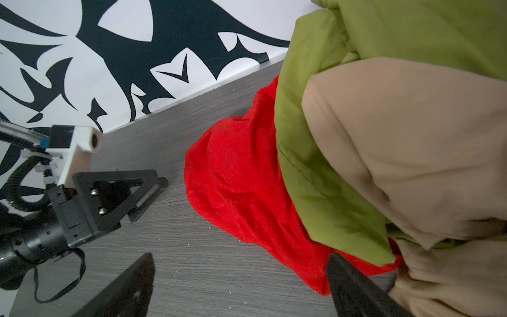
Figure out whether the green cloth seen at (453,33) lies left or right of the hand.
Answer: Right
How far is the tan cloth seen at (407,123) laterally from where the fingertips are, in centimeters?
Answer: 11 cm right
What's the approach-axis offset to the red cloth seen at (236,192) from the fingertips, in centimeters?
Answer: Around 13 cm
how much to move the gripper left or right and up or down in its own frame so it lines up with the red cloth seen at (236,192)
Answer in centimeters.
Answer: 1 cm left / 6 cm down
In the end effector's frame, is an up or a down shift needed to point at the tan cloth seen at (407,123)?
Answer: Up
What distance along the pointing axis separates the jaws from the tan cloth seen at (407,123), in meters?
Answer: Around 0.05 m
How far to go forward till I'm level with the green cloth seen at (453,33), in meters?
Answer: Around 0.09 m
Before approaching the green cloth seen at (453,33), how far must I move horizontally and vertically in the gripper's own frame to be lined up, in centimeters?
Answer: 16 cm right / 11 cm up
